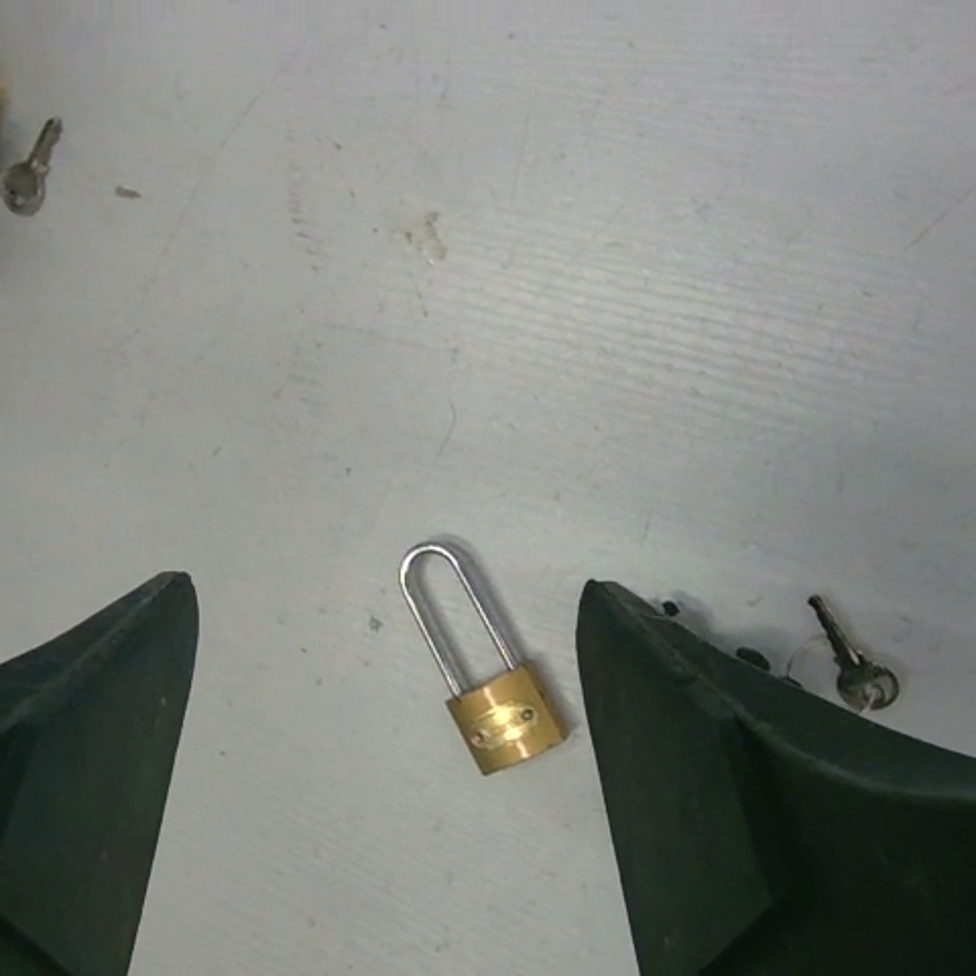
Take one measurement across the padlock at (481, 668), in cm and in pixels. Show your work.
Actual span ≈ 7.5 cm
Edges: (419, 544), (527, 759)
Apparent span = √((527 − 419)² + (759 − 544)²) = 241 px
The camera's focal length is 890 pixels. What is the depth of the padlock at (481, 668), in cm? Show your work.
Depth = focal length × actual span ÷ apparent span = 890 × 7.5 ÷ 241 = 27.7 cm
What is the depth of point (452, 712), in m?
0.28
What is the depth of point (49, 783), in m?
0.09
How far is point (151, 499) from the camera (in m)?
0.33
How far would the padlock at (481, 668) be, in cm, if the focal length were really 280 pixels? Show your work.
Depth = focal length × actual span ÷ apparent span = 280 × 7.5 ÷ 241 = 8.7 cm
